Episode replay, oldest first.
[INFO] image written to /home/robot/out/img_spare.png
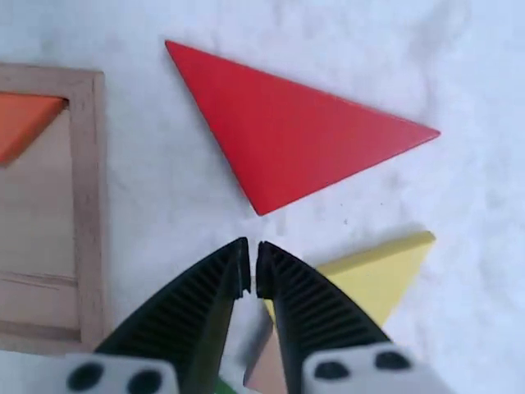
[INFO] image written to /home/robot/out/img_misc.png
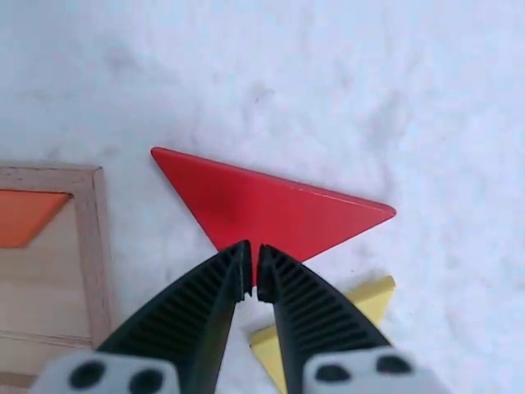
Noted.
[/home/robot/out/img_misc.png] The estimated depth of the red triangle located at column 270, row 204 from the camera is 5.5 in.
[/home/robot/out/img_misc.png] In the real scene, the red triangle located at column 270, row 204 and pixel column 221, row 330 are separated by 2.1 in, point to point.
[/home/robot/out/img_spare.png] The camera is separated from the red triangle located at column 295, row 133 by 4.8 in.
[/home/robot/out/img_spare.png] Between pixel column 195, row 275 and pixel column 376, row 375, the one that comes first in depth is pixel column 376, row 375.
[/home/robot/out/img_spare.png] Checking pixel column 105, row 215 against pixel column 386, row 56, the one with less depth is pixel column 386, row 56.
